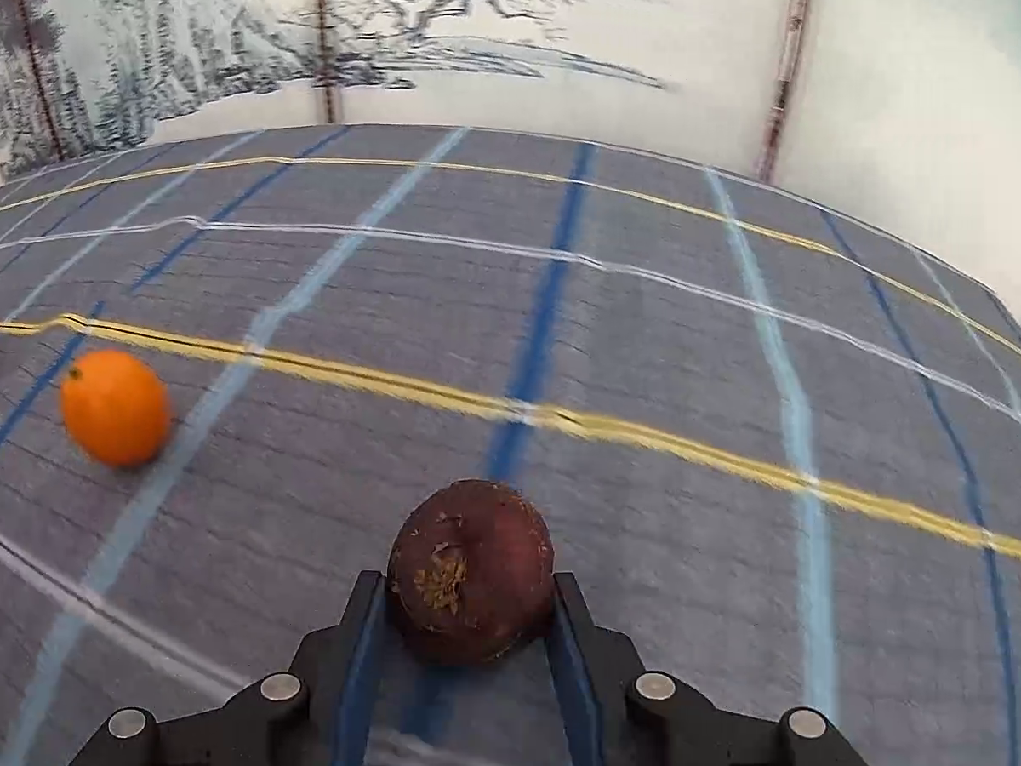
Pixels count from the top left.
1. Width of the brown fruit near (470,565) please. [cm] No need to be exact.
4
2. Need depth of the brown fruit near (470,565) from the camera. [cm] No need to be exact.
11
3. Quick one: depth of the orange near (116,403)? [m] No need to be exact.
0.13
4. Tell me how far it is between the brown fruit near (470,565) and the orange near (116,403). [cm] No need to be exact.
12
